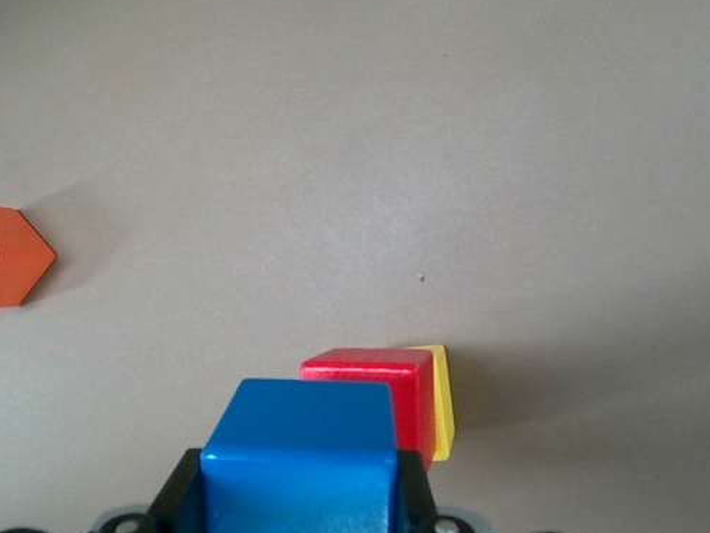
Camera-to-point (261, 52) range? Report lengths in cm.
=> 33.5 cm.
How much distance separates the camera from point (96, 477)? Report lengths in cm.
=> Approximately 35.8 cm.
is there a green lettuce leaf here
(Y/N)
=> N.
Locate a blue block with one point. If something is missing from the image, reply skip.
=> (298, 493)
